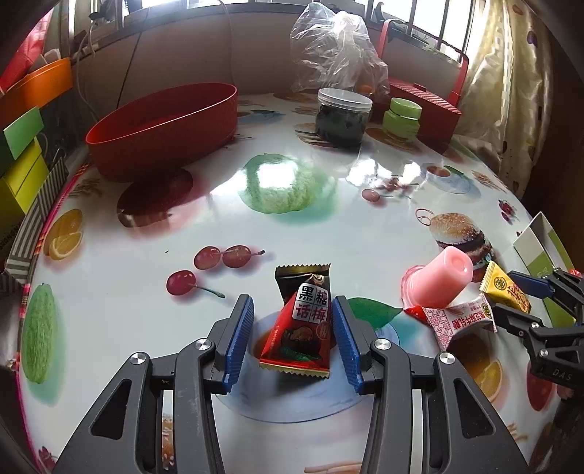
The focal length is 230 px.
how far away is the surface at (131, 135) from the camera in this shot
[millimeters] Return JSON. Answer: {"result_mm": 152}
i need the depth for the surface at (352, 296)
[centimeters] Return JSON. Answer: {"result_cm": 13.6}
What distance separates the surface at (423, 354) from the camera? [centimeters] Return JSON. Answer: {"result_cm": 11.2}
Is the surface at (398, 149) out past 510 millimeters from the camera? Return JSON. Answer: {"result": false}
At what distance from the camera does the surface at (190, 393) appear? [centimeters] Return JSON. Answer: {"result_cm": 5.2}
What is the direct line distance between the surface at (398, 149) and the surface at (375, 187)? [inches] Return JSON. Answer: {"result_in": 5.0}
